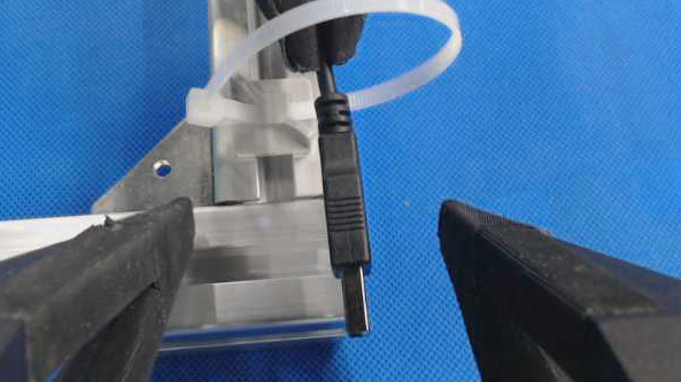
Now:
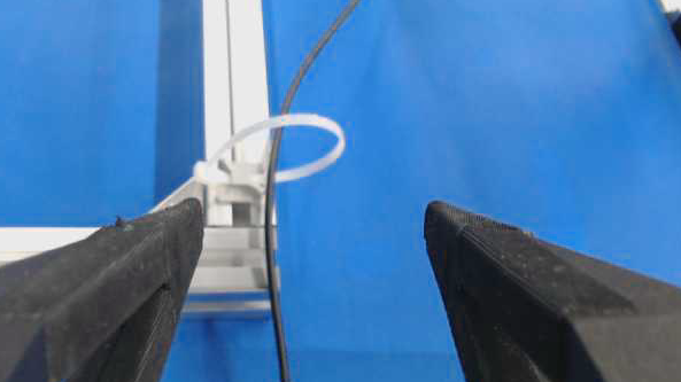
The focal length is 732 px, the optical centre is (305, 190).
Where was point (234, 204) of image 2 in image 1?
[264, 159]
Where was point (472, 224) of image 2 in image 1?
on the gripper
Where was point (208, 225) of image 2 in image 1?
[216, 202]
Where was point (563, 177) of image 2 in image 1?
out of view
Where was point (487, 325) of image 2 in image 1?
on the gripper
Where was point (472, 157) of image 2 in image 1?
[663, 33]
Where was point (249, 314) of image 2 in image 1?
[303, 341]
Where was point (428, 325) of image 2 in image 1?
hidden
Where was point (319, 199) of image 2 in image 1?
[411, 125]
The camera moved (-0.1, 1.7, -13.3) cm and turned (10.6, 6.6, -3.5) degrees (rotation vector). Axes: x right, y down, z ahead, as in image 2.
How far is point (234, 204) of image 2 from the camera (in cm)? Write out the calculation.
Match in image 1: (264, 159)
Lens distortion: small
Without the rotation = (264, 159) rotated by (-10.6, -6.6, 3.5) degrees = (175, 291)
Disparity in y = 291 - 204 = 87 px
Pixels from centre = 291 - 190 = 101 px
Depth = (focal length * move down - pixels from centre * move ahead) / disparity = (732 * 1.7 - 101 * (-13.3)) / 87 = (1244.4 - (-1343.3)) / 87 = 2587.7 / 87 = 29.7 cm
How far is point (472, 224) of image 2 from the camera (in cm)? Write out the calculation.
Match in image 1: it moves with the camera, so can't triangulate
Depth: about 13.2 cm
